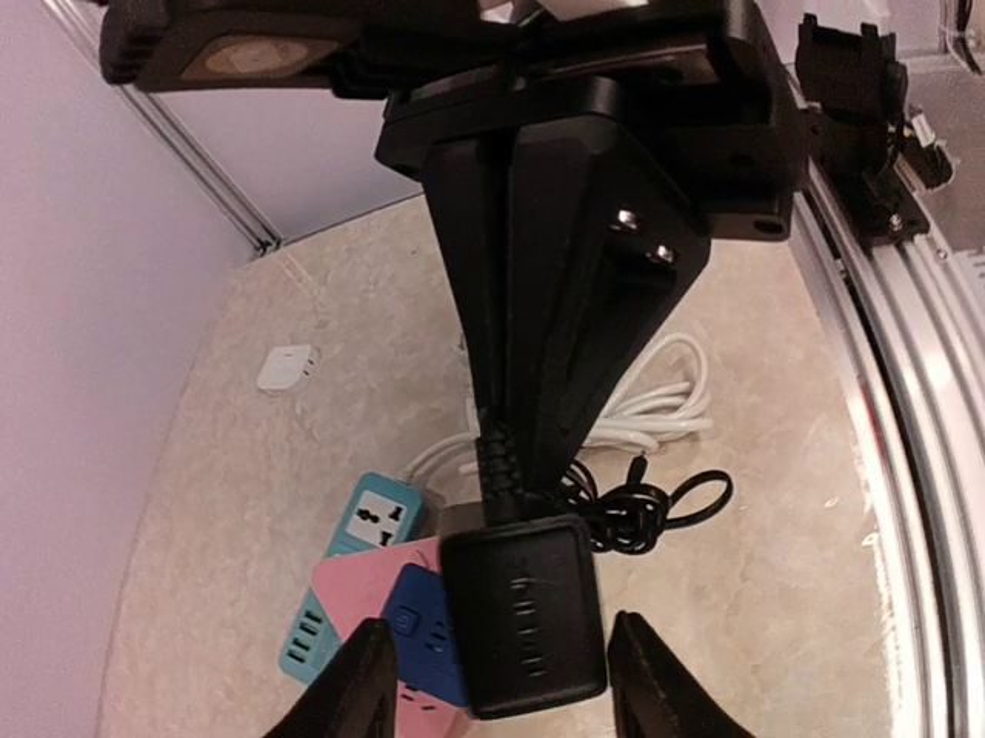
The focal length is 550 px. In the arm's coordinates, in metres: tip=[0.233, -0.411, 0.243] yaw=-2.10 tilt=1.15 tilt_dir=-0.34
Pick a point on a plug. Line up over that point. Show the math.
Plug: at (520, 591)
Where the gripper would land: (501, 638)
Gap right in the picture ~ 0.007 m
Gap up in the picture ~ 0.009 m
Picture right, in the arm's axes = (cos(yaw), sin(yaw)) = (cos(-2.10), sin(-2.10)) = (-0.505, -0.863)
Picture up, in the arm's axes = (-sin(yaw), cos(yaw)) = (0.863, -0.505)
Move = gap right * picture right + gap up * picture up = 0.007 * (-0.505, -0.863) + 0.009 * (0.863, -0.505) = (0.004, -0.011) m
Goal = tip + move = (0.233, -0.411) + (0.004, -0.011) = (0.237, -0.422) m
Length of the move = sqrt(0.004**2 + (-0.011)**2) = 0.012 m
Lined up before the move (within 0.02 m)? 0.012 < 0.02, so yes
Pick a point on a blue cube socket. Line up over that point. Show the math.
Blue cube socket: at (385, 511)
Where the gripper would land: (501, 638)
Gap right in the picture ~ -0.167 m
Gap up in the picture ~ 0.128 m
Picture right, in the arm's axes = (cos(yaw), sin(yaw)) = (cos(-2.10), sin(-2.10)) = (-0.505, -0.863)
Picture up, in the arm's axes = (-sin(yaw), cos(yaw)) = (0.863, -0.505)
Move = gap right * picture right + gap up * picture up = -0.167 * (-0.505, -0.863) + 0.128 * (0.863, -0.505) = (0.195, 0.079) m
Goal = tip + move = (0.233, -0.411) + (0.195, 0.079) = (0.428, -0.332) m
Length of the move = sqrt(0.195**2 + 0.079**2) = 0.210 m
Lined up before the move (within 0.02 m)? 0.210 >= 0.02, so no
